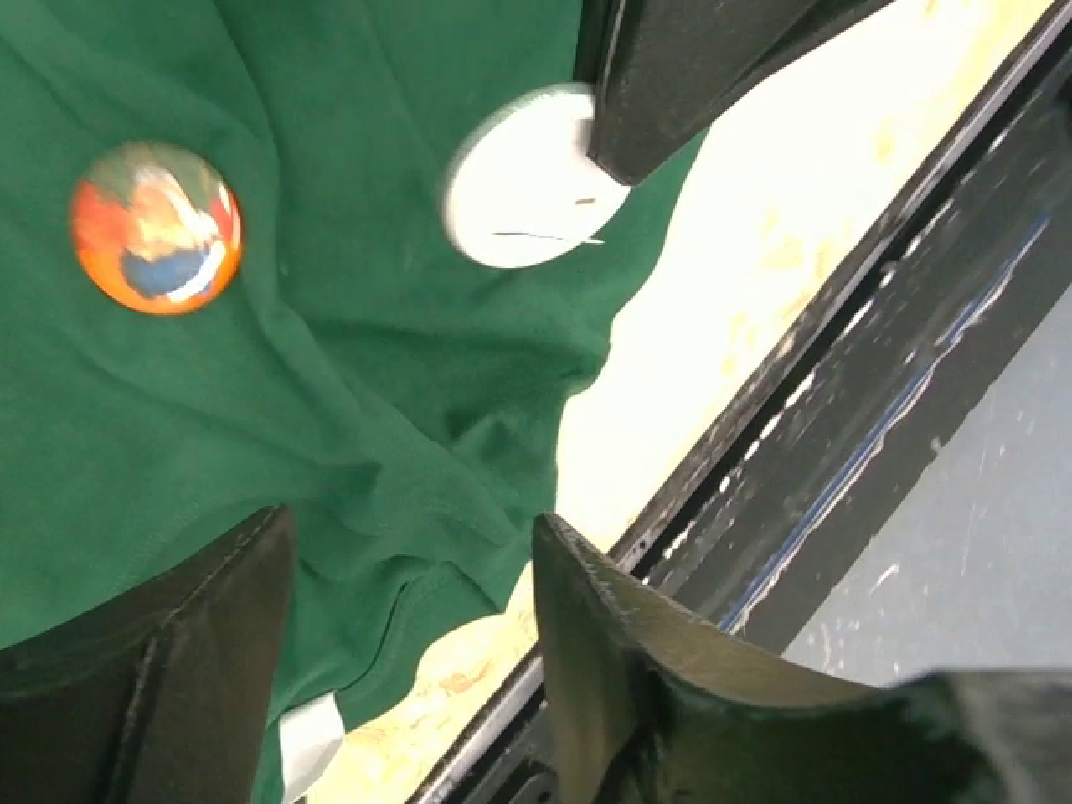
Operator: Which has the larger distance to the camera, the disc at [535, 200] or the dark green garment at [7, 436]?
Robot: the dark green garment
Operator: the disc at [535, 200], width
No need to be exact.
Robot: approx. 30 mm
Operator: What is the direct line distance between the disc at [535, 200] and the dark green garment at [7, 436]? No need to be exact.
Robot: approx. 156 mm
